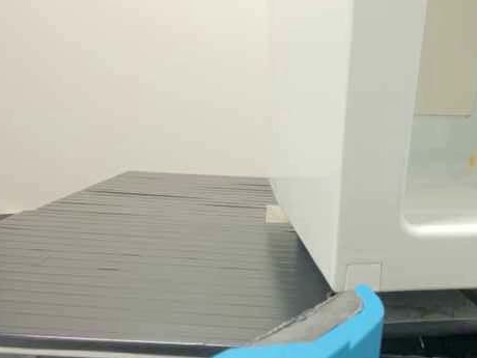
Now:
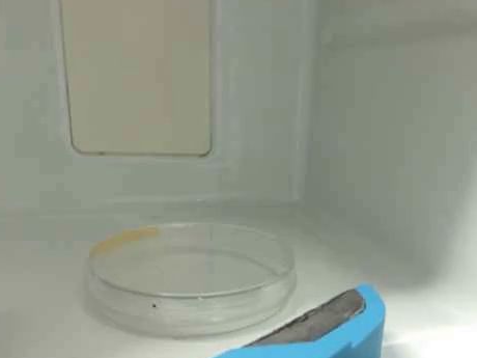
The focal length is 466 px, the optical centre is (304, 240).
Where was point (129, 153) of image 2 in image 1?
[416, 110]
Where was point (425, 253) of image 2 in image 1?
out of view
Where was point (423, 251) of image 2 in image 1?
out of view
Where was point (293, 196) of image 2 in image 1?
out of view
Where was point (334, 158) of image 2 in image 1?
out of view
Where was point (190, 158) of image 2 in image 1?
[457, 114]
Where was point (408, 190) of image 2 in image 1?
out of view
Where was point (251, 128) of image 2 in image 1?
out of view
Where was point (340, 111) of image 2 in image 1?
out of view
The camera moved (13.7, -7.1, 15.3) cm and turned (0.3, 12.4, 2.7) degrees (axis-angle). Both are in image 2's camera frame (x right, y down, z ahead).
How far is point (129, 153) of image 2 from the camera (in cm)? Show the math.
In image 1: (416, 110)
Lens distortion: small
Without the rotation = (416, 110) rotated by (-0.3, -12.4, -2.7) degrees = (307, 113)
Shift in x = 307 - 129 = 178 px
Pixels from centre = 307 - 304 = 3 px
Depth = (focal length * move right - pixels from centre * move ahead) / shift = (466 * 13.7 - 3 * 15.3) / 178 = (6384.2 - 45.9) / 178 = 6338.3 / 178 = 35.6 cm
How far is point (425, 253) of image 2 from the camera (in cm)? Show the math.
In image 1: out of view, so can't triangulate
Estimated depth: about 26.6 cm
